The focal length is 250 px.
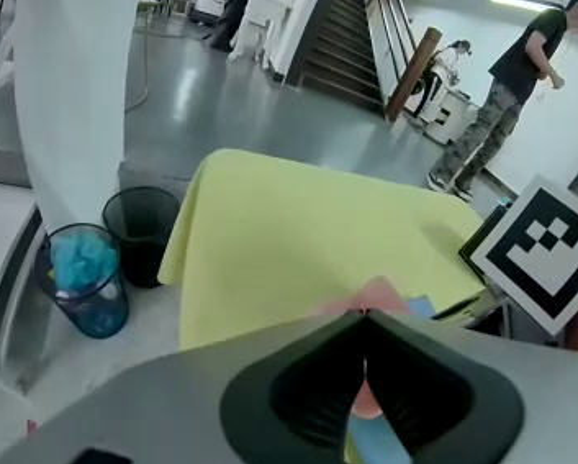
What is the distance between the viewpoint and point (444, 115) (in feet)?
8.461

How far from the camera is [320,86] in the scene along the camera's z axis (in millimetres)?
2359

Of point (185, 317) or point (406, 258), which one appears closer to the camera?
point (185, 317)

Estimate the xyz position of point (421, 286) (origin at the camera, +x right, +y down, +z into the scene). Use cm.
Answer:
(16.9, 7.7, 29.3)

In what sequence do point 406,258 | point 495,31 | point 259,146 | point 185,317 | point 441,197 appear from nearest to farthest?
point 185,317
point 406,258
point 441,197
point 259,146
point 495,31

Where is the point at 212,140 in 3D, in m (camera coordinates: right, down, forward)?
(-0.378, -0.418, 1.142)

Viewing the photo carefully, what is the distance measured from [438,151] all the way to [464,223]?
2609 mm

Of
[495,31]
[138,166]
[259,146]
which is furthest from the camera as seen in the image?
[495,31]

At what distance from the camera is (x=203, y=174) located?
330mm

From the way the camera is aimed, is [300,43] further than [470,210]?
Yes

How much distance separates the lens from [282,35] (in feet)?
6.767

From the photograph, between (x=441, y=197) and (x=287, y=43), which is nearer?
(x=441, y=197)

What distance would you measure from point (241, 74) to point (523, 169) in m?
3.264

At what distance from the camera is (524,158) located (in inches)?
76.27

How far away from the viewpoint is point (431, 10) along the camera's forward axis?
2.755m

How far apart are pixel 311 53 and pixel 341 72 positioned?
1.381ft

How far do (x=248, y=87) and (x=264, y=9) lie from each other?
3.517ft

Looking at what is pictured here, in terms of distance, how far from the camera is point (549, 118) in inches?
62.08

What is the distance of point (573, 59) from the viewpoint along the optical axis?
111.3 centimetres

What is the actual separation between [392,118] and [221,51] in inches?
85.37

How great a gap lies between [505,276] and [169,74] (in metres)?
2.043

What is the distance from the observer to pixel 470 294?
0.302 meters

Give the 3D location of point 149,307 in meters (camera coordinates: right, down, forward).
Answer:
(-0.463, 0.252, 0.816)
